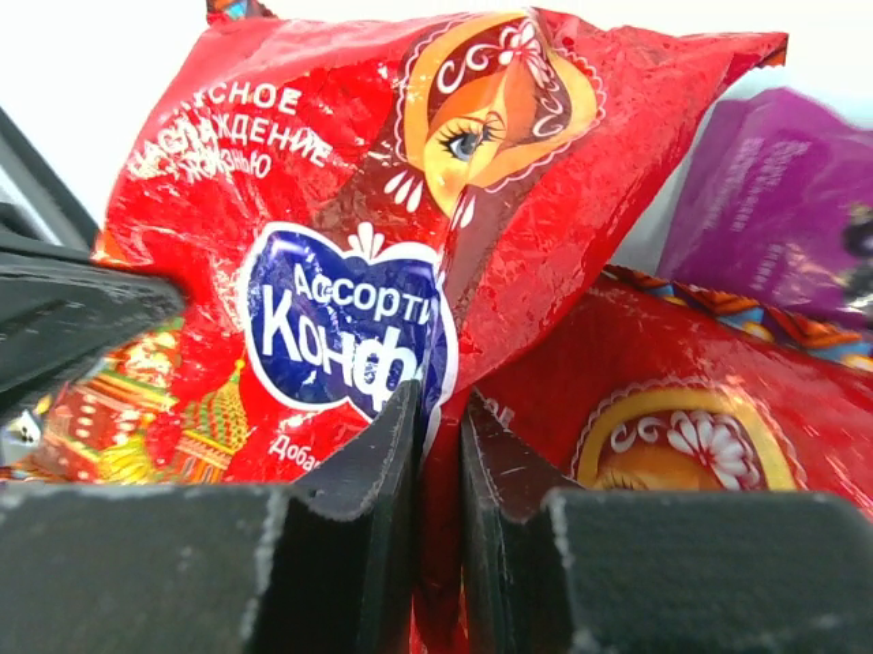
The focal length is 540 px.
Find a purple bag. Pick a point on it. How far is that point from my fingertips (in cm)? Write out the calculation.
Where the fingertips would meet: at (437, 389), depth ≈ 14.9 cm
Purple bag: at (771, 225), depth ≈ 16.8 cm
Ahead = object depth − fingertip depth = 16.8 − 14.9 = 1.9 cm
Right of the fingertips ≈ 10.6 cm
Down from the fingertips ≈ -5.0 cm
Total distance = √(ahead² + right² + down²) = √(1.9² + 10.6² + (-5.0)²) = 11.9 cm
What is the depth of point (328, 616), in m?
0.05
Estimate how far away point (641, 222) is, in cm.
23.7
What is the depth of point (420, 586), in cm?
11.3
